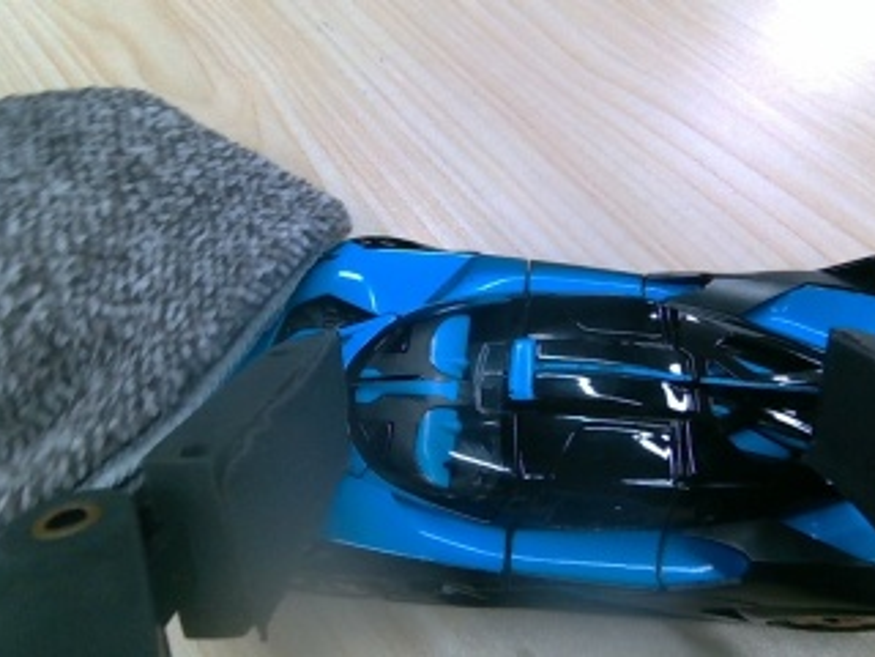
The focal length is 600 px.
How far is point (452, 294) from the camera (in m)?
0.12
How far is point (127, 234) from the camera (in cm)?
10.6
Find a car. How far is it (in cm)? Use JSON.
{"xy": [586, 403], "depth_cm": 9.7}
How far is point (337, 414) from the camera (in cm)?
8.5
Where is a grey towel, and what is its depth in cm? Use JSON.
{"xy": [138, 239], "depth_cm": 10.5}
